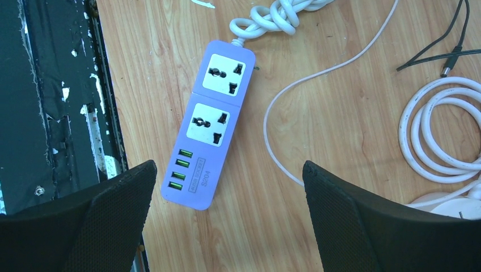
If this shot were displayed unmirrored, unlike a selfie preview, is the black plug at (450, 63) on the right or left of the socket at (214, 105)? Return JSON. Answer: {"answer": "right"}
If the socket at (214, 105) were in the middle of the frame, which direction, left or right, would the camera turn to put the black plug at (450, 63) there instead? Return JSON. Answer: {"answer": "right"}
